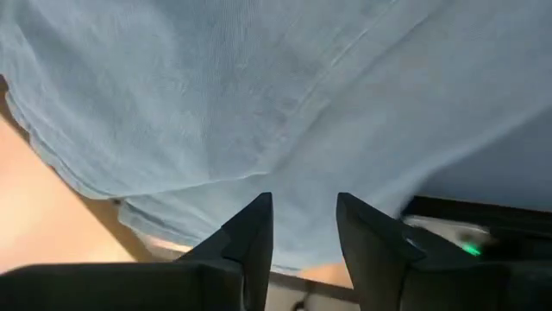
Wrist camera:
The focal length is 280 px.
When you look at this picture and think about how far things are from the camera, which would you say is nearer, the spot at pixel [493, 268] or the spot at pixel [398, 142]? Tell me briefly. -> Looks like the spot at pixel [493, 268].
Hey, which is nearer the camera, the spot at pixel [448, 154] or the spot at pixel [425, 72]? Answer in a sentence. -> The spot at pixel [425, 72] is the nearer one.
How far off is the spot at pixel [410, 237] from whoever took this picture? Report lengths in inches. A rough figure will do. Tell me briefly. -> Depth: 3 inches.
